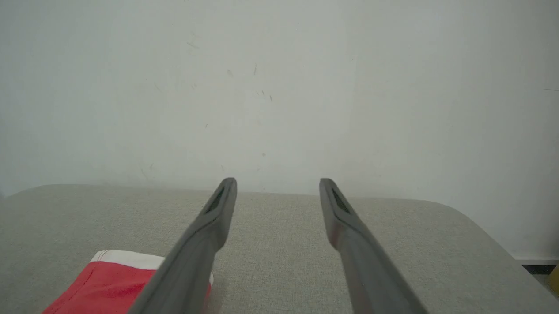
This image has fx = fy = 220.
Between pixel column 409, row 234 and the garment at column 103, row 285, the one that comes first in depth is the garment at column 103, row 285.
Measured in 3D, the distance from pixel column 391, row 195 to the garment at column 103, row 285 is 61 centimetres.
How much farther pixel column 447, row 154 is than pixel column 107, row 250 from the camera: 24 centimetres.
The camera sees pixel column 496, row 17 at a depth of 42 centimetres.
The vector from pixel column 409, row 234 to pixel column 203, row 150 has a length of 54 centimetres.
Of pixel column 391, row 195 and pixel column 389, row 206, the camera is closer to pixel column 389, row 206.
